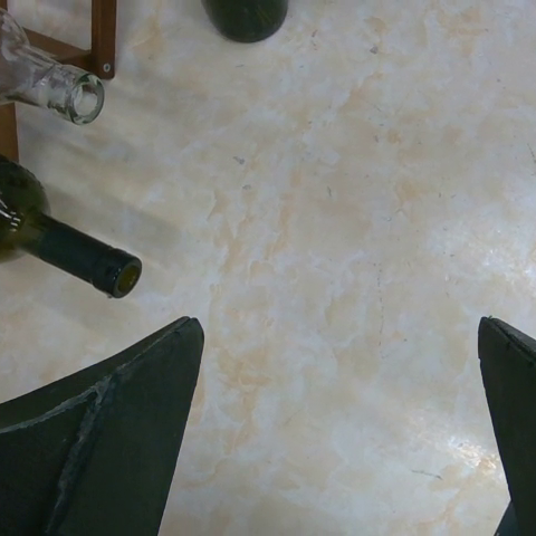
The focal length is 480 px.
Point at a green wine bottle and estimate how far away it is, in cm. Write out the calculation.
Location: (248, 30)
Edges: (211, 21), (283, 21)
Apparent span = 283 - 211 = 72 px
Physical span ~ 6.2 cm
Distance = focal length * physical span / apparent span = 480 * 6.2 / 72 = 41.3 cm
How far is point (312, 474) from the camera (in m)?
0.35
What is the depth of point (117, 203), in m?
0.40
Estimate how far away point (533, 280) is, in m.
0.37
